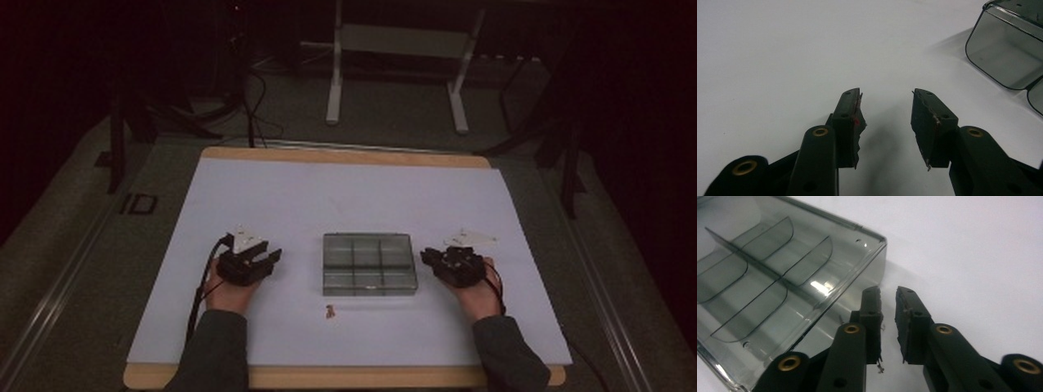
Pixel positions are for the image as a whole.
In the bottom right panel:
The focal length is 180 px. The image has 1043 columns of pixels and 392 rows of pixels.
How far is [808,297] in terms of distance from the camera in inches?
6.20

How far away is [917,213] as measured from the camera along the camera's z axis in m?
0.230

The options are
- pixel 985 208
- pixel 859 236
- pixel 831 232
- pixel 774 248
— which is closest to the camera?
pixel 859 236

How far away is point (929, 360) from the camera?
0.240 ft

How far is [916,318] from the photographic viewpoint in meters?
0.075

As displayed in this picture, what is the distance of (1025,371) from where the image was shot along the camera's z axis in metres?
0.053

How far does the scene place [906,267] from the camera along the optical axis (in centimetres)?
17.9

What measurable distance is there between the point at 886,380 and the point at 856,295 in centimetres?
7.3

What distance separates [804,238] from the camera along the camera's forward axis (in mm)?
199

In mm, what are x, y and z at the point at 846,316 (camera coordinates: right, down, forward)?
(-19, 19, 147)

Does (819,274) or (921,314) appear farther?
(819,274)

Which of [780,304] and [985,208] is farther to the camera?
[985,208]

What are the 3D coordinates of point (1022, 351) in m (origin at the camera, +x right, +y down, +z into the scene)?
(0.114, 0.043, 0.132)

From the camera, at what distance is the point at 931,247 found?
0.195 m

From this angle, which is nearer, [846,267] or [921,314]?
[921,314]

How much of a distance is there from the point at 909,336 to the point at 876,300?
25 mm

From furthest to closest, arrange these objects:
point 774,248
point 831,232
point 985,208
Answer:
point 985,208, point 774,248, point 831,232

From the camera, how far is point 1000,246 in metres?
0.194

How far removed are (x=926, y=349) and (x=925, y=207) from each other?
0.720 ft

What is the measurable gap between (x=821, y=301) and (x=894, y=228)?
127 millimetres

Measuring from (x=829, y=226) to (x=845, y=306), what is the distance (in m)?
0.073

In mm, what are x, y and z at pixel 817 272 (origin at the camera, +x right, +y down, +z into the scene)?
(-52, -21, 175)

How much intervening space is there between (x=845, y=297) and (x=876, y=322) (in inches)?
3.38
